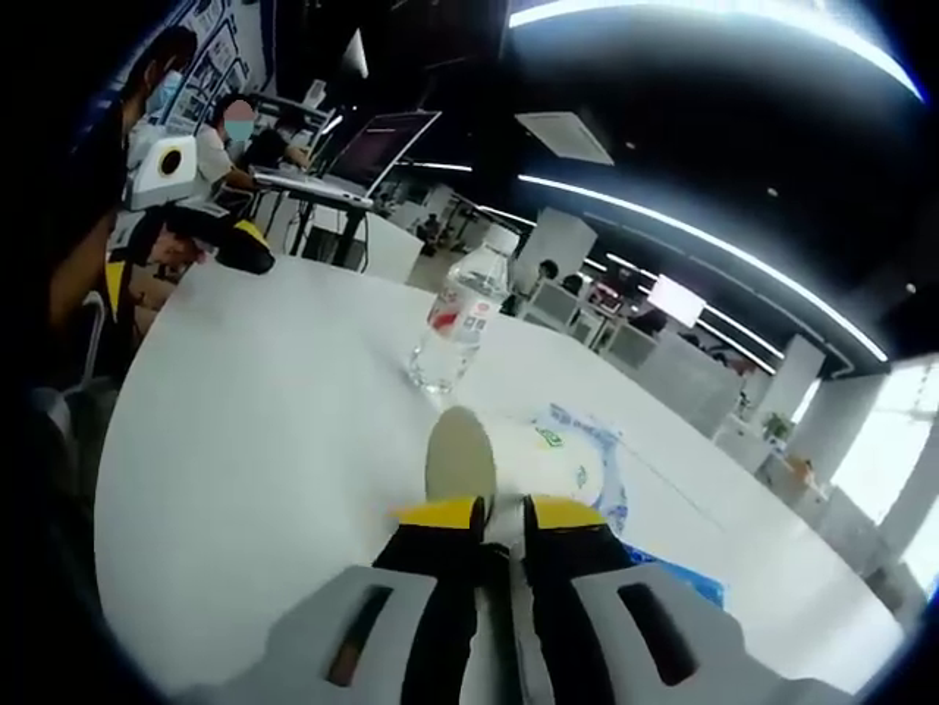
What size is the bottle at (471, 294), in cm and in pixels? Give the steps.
True size ≈ 17.9 cm
Endpoints: (421, 387), (507, 230)
Apparent size = √((507 − 421)² + (387 − 230)²) = 179 px
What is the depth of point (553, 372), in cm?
61.9
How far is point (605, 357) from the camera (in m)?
2.655
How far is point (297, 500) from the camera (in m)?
0.136
